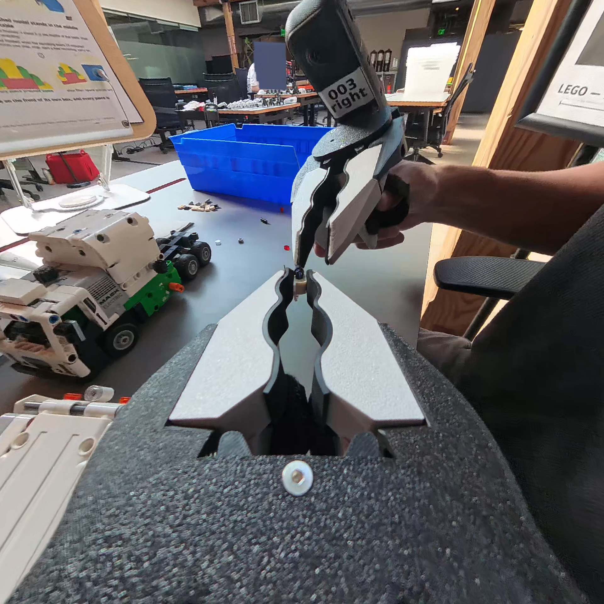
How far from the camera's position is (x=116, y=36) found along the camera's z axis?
15.734 ft

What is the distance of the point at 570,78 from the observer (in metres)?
0.41

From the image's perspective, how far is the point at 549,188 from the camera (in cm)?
27.0

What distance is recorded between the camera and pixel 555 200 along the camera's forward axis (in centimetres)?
27.1

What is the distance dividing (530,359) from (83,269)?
362 mm

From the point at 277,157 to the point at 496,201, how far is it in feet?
1.08

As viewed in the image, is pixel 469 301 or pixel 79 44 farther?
pixel 469 301

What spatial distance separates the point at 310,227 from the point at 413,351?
134 mm

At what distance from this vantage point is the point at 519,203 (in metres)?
0.28

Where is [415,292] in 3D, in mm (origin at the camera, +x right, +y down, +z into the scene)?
(128, -11, 287)

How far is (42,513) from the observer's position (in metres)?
0.10

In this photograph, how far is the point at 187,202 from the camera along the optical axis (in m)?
0.52

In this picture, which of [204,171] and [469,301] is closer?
[204,171]

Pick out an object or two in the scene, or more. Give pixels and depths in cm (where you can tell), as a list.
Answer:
- blue bin [242,166]: 47.7 cm
- grey table [366,294]: 28.7 cm
- black pin [299,271]
- chair armrest [490,276]: 37.3 cm

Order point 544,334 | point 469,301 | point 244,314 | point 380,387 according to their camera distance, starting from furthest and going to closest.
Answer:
point 469,301, point 544,334, point 244,314, point 380,387

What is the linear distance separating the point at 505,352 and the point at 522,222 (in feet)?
0.53

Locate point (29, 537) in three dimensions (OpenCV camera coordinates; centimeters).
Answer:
(-10.0, 8.7, 9.3)

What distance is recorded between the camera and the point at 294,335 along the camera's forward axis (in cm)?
24.2
